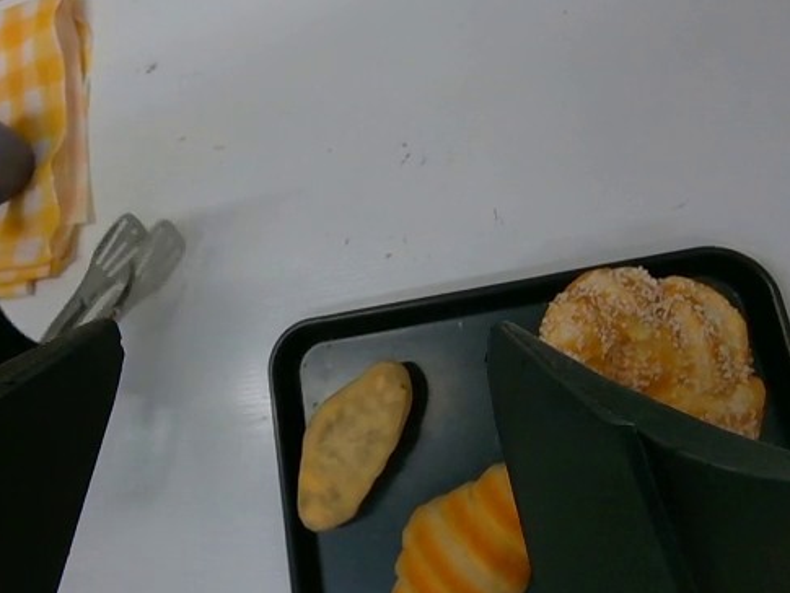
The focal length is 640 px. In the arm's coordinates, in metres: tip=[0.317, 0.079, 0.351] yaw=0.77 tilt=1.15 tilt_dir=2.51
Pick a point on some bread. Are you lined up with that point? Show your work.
Bread: at (352, 435)
Spot straight below the gripper: (488, 387)
Error right in the image ≈ -0.088 m
Error up in the image ≈ -0.033 m
Image right, in the arm's axes = (cos(yaw), sin(yaw)) = (cos(0.77), sin(0.77)) = (0.718, 0.696)
Image up, in the arm's axes = (-sin(yaw), cos(yaw)) = (-0.696, 0.718)
Move = error right * image right + error up * image up = -0.088 * (0.718, 0.696) + (-0.033) * (-0.696, 0.718) = (-0.040, -0.085) m
Target = tip + move = (0.317, 0.079) + (-0.040, -0.085) = (0.277, -0.006) m
Length of the move = sqrt((-0.040)^2 + (-0.085)^2) = 0.094 m
Lined up (within 0.02 m)? 0.094 >= 0.02, so no
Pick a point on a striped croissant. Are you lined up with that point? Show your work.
Striped croissant: at (461, 567)
Spot straight below the gripper: (488, 387)
Error right in the image ≈ -0.015 m
Error up in the image ≈ -0.111 m
Image right, in the arm's axes = (cos(yaw), sin(yaw)) = (cos(0.77), sin(0.77)) = (0.718, 0.696)
Image up, in the arm's axes = (-sin(yaw), cos(yaw)) = (-0.696, 0.718)
Move = error right * image right + error up * image up = -0.015 * (0.718, 0.696) + (-0.111) * (-0.696, 0.718) = (0.066, -0.090) m
Target = tip + move = (0.317, 0.079) + (0.066, -0.090) = (0.383, -0.011) m
Length of the move = sqrt(0.066^2 + (-0.090)^2) = 0.112 m
Lined up (within 0.02 m)? 0.112 >= 0.02, so no
